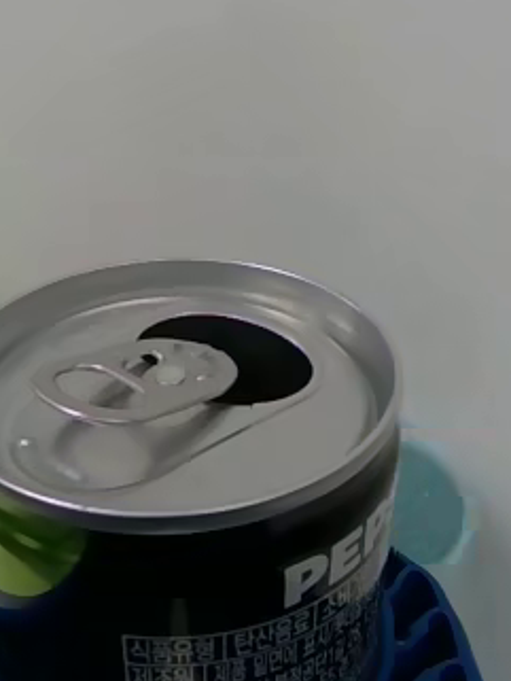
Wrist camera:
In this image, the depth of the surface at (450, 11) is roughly 13.6 inches.
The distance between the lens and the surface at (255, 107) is 16.1 inches.
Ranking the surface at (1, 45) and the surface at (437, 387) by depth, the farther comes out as the surface at (1, 45).
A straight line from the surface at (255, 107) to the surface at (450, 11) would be 4.1 inches long.
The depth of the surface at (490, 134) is 14.0 inches.
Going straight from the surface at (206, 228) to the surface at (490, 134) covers 6.2 inches.
